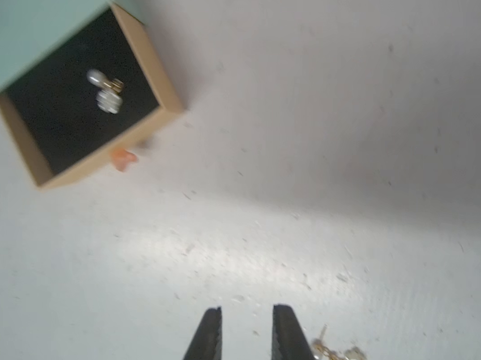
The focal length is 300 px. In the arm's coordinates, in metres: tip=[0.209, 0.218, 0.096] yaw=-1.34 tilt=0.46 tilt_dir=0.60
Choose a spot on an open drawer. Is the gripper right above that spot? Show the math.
Open drawer: pixel (146, 55)
Spot straight below the gripper: (248, 229)
Offset right in the picture ~ -0.054 m
Offset up in the picture ~ 0.092 m
Picture right, in the arm's axes = (cos(yaw), sin(yaw)) = (cos(-1.34), sin(-1.34)) = (0.229, -0.973)
Picture up, in the arm's axes = (-sin(yaw), cos(yaw)) = (0.973, 0.229)
Move = offset right * picture right + offset up * picture up = -0.054 * (0.229, -0.973) + 0.092 * (0.973, 0.229) = (0.077, 0.074) m
Target = tip + move = (0.209, 0.218) + (0.077, 0.074) = (0.286, 0.292) m
Distance to move = sqrt(0.077**2 + 0.074**2) = 0.107 m
Lined up (within 0.02 m)? 0.107 >= 0.02, so no
